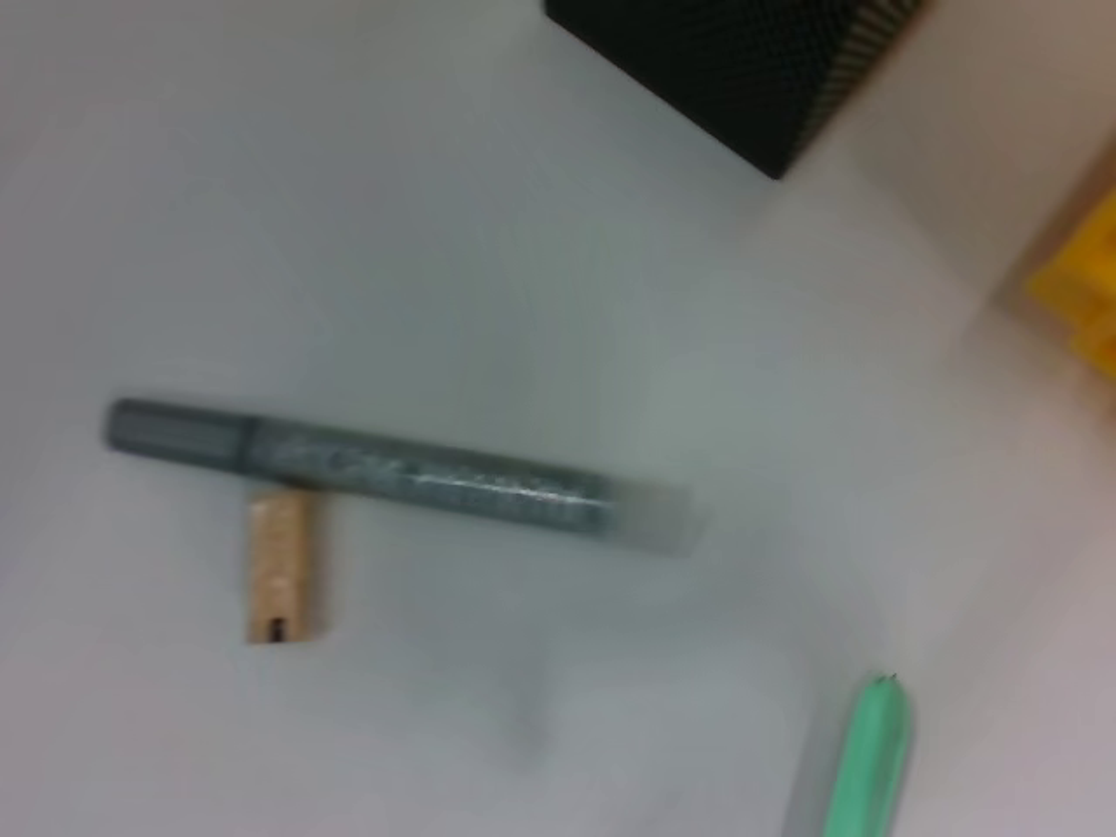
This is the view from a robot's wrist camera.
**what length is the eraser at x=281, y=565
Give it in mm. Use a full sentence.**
The longest visible dimension of the eraser at x=281, y=565 is 31 mm.

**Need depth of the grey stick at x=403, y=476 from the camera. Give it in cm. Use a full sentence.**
The grey stick at x=403, y=476 appears at a camera distance of 23.1 cm.

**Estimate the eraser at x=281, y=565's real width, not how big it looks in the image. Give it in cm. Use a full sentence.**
To fit around the eraser at x=281, y=565, the fingers should spread 1.2 cm.

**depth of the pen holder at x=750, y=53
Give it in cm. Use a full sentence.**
Relative to the camera, the pen holder at x=750, y=53 sits at a depth of 20.6 cm.

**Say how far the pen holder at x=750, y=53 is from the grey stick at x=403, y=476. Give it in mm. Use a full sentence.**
Measured point to point, the pen holder at x=750, y=53 and the grey stick at x=403, y=476 are 113 mm apart.

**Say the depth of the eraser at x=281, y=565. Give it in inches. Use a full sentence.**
The eraser at x=281, y=565 lies at roughly 8.7 in from the camera.

